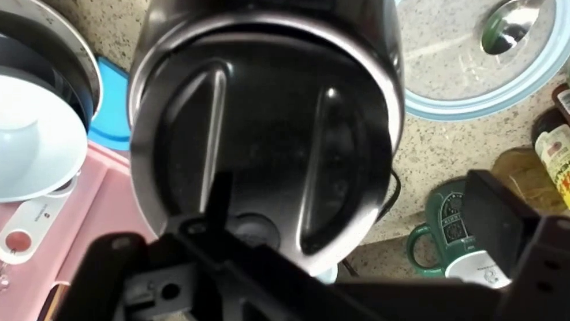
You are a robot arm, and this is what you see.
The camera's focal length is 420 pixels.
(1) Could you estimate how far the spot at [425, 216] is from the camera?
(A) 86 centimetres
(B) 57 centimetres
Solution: B
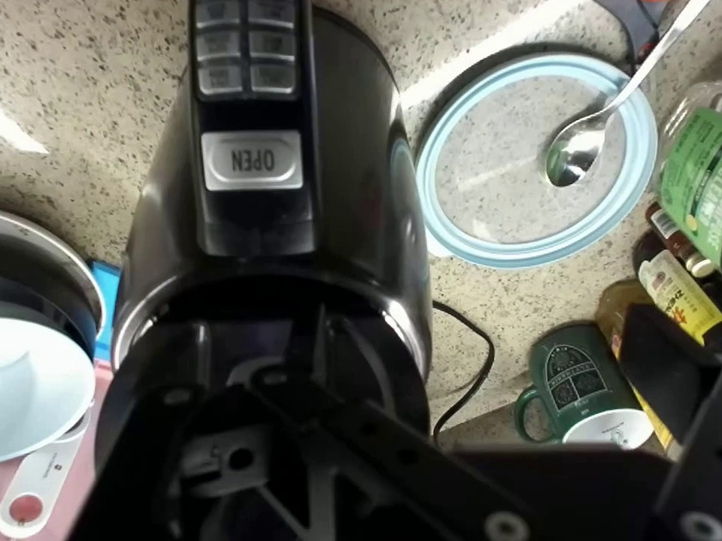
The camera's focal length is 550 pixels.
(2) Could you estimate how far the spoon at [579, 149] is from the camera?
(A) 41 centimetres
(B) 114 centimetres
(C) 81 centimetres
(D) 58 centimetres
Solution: A
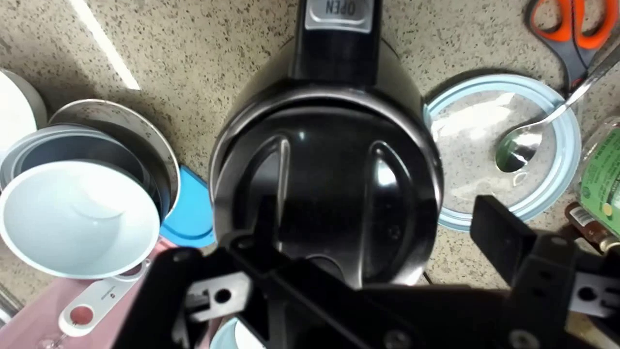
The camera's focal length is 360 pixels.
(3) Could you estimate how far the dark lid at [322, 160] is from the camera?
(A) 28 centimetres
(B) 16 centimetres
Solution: B
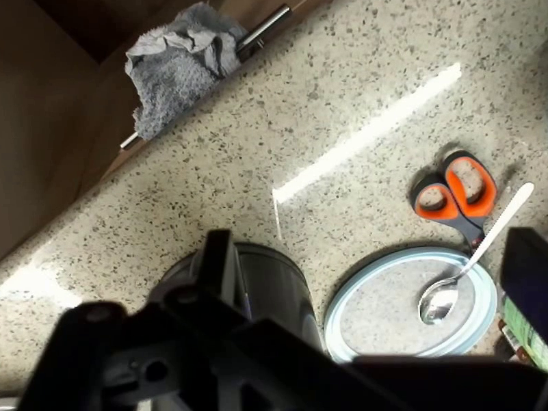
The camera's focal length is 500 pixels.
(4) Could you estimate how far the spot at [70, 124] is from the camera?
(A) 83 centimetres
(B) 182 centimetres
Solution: A
